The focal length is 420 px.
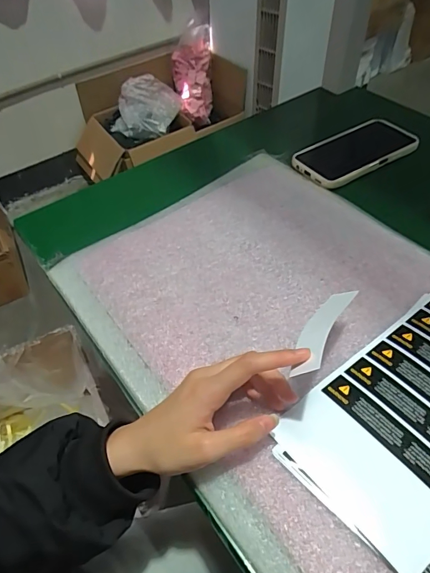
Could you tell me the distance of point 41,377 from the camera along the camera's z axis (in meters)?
0.896

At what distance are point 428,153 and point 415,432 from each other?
0.422 m

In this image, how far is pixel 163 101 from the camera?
175.4cm

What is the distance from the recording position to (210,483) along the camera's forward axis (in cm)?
30.9

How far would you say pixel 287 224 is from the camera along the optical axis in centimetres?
48.0

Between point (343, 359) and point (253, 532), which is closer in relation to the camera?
point (253, 532)

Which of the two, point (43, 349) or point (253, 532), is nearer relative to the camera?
point (253, 532)

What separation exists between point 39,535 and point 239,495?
6.02 inches

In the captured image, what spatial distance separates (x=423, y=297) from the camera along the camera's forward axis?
40.6 centimetres

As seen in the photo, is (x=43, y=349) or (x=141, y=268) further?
(x=43, y=349)

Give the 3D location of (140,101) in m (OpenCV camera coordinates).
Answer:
(-0.303, -0.753, 1.711)

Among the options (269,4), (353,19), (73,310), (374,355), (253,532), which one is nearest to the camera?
(253,532)

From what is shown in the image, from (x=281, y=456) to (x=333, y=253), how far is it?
0.732 ft

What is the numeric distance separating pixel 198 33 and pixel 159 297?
1699 millimetres

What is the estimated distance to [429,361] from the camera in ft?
1.175

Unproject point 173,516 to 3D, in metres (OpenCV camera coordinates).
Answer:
(-0.052, 0.289, 0.512)

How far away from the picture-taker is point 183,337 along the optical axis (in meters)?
0.382

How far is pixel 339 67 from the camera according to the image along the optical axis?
0.721 metres

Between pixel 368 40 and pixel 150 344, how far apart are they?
228.4 cm

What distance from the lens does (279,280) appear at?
1.419 ft

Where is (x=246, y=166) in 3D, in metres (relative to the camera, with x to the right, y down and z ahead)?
(0.042, -0.164, 0.578)

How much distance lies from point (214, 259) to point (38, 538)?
0.973 ft

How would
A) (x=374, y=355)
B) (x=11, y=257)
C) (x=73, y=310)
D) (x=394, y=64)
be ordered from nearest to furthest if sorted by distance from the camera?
(x=374, y=355)
(x=73, y=310)
(x=11, y=257)
(x=394, y=64)
